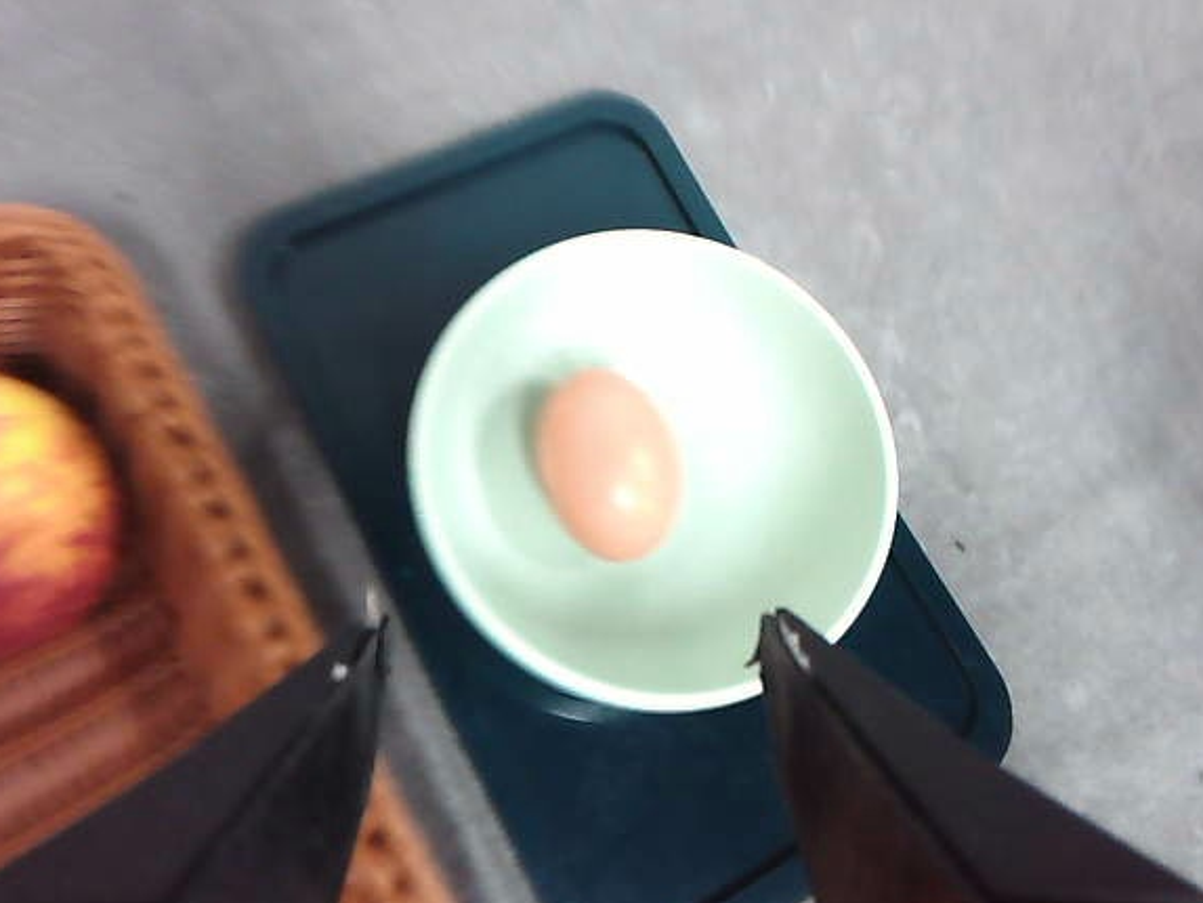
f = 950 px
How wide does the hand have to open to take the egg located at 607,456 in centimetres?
4.7 cm.
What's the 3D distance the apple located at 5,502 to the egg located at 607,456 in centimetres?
17.0 cm.
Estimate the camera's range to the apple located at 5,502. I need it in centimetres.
22.2 cm.
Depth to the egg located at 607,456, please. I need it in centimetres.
31.6 cm.
